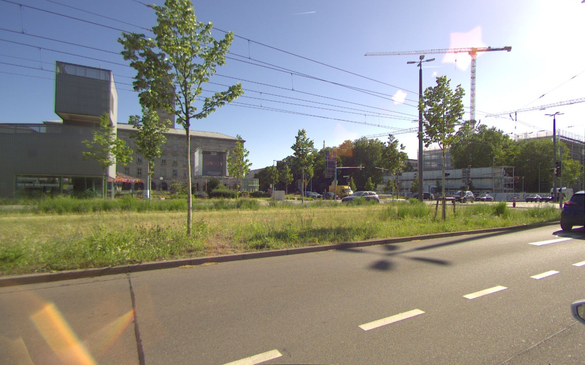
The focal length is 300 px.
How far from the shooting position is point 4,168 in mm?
27811

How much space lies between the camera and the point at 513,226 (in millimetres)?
11607

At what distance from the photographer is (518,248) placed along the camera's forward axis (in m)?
7.46

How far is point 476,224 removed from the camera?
10849 millimetres

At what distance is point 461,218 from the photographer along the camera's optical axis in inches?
463

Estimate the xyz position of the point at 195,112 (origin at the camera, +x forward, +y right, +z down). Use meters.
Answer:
(7.23, -2.40, -1.68)

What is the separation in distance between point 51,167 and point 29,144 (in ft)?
8.65

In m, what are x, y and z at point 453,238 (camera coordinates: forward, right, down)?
(8.65, 4.57, 1.50)

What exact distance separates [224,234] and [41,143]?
31.9m

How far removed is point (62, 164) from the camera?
97.8 feet

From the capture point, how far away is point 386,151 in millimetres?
27392

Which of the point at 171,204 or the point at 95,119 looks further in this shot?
the point at 95,119

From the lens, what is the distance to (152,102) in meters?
7.21

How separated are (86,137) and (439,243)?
3456 cm

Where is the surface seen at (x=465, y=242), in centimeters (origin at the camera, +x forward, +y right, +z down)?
(802, 456, 150)

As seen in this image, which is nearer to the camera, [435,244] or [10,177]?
[435,244]

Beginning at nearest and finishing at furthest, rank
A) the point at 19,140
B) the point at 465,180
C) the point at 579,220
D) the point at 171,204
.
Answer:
the point at 579,220 → the point at 171,204 → the point at 19,140 → the point at 465,180

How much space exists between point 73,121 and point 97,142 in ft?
16.3

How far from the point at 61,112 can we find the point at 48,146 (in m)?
3.69

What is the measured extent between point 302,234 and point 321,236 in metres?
0.57

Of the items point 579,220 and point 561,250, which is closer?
point 561,250

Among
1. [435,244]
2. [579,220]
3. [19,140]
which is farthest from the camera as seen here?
[19,140]

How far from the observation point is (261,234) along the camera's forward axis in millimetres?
7937
